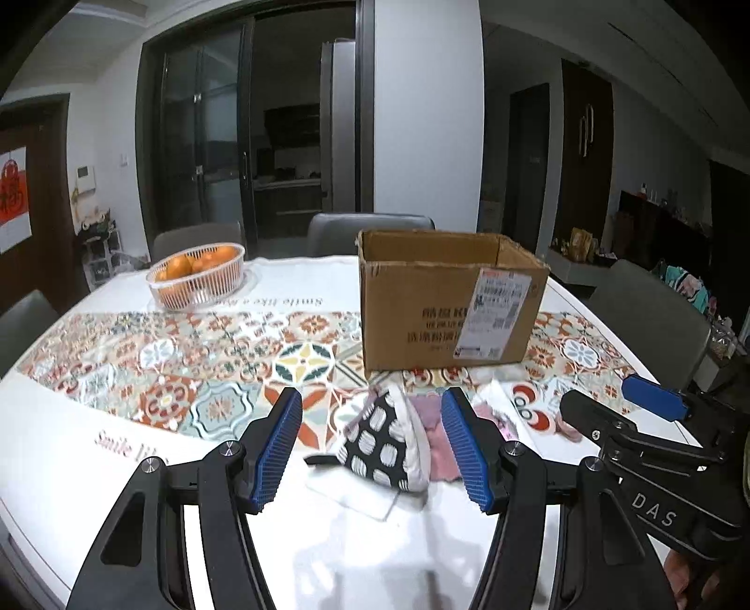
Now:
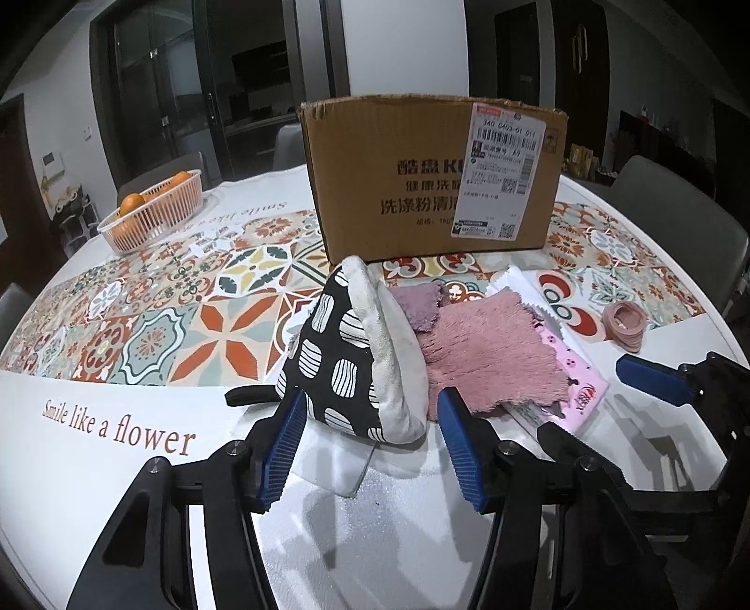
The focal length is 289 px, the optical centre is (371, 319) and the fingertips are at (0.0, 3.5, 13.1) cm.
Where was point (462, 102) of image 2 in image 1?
[473, 268]
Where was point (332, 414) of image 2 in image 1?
[378, 473]
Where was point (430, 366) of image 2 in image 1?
[432, 449]
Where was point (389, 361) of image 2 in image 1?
[415, 449]
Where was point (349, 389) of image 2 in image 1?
[391, 461]
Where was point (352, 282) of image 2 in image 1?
[397, 405]
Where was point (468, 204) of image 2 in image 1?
[468, 336]
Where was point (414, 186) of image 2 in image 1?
[432, 325]
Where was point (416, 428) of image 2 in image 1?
[425, 483]
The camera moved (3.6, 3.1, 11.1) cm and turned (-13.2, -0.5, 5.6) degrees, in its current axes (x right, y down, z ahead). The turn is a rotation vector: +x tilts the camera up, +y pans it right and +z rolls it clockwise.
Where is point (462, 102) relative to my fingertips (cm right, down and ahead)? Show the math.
Same point in image 1: (473, 268)
Lens distortion: too large to triangulate
Estimated depth ≈ 16.3 cm
Right of the camera ≈ 6.8 cm
Down from the camera ≈ -16.2 cm
From the fingertips = (right, down, depth) - fingertips = (6.8, -16.2, 16.3) - (0.0, 3.5, 13.1) = (6.8, -19.7, 3.2) cm
Is that point where the fingertips would close? no
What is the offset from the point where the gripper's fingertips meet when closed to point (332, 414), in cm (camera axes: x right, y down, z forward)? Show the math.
Same point in image 1: (378, 473)
Lens distortion: too large to triangulate
Estimated depth ≈ 12.8 cm
Right of the camera ≈ -1.8 cm
Down from the camera ≈ 4.4 cm
From the fingertips = (right, down, depth) - fingertips = (-1.8, 4.4, 12.8) - (0.0, 3.5, 13.1) = (-1.8, 0.9, -0.3) cm
Is that point where the fingertips would close? yes
